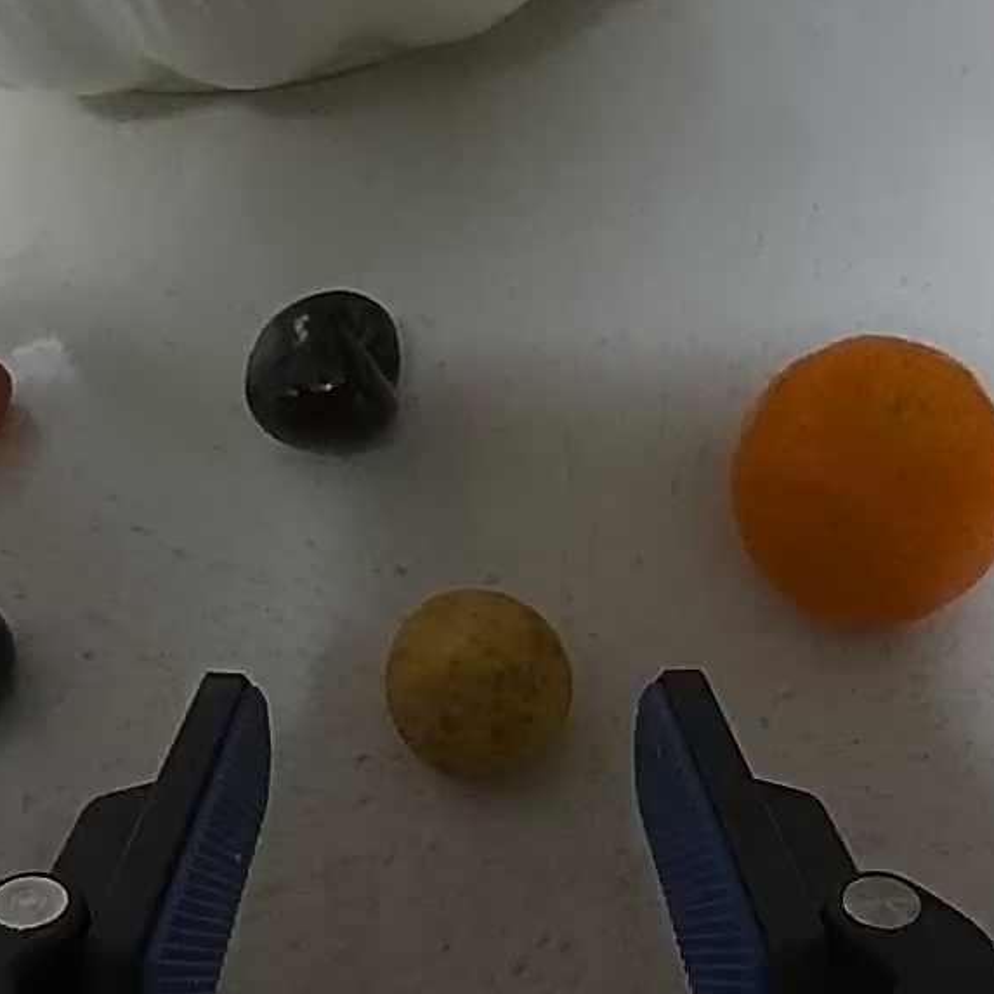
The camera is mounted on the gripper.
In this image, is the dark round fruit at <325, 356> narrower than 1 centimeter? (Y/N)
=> N
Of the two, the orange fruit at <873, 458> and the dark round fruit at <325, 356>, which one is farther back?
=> I'd go with the dark round fruit.
